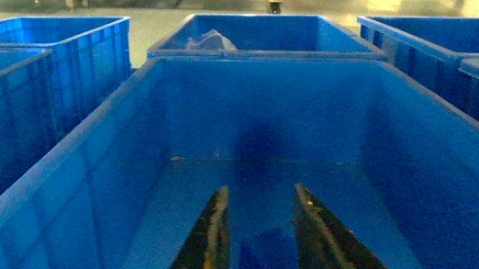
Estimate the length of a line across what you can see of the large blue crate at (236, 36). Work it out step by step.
Physical span ~ 34.0 cm
Endpoints: (167, 36), (359, 37)
Span in pixels = sqrt((359 - 167)**2 + (37 - 36)**2) = 192 px
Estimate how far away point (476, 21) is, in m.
0.909
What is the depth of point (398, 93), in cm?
42.1
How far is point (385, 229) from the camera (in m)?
0.416
